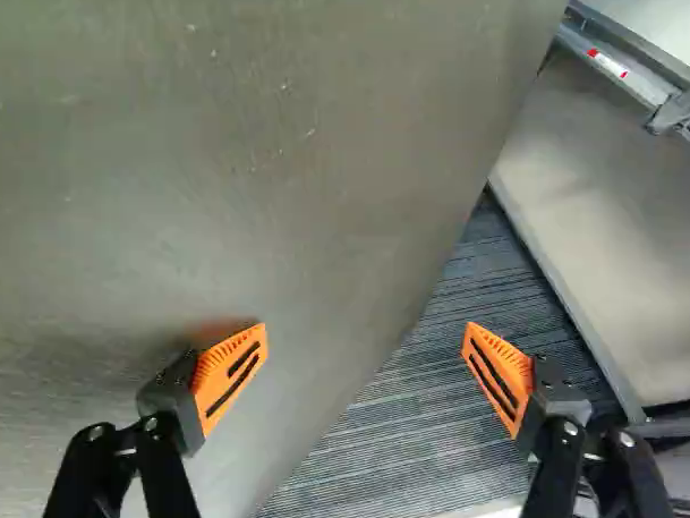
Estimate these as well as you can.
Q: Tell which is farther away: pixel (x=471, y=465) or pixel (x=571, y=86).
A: pixel (x=571, y=86)
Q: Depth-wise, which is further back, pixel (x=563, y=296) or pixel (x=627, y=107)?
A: pixel (x=563, y=296)
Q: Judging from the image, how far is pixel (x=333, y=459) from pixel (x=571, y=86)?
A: 56.3 inches
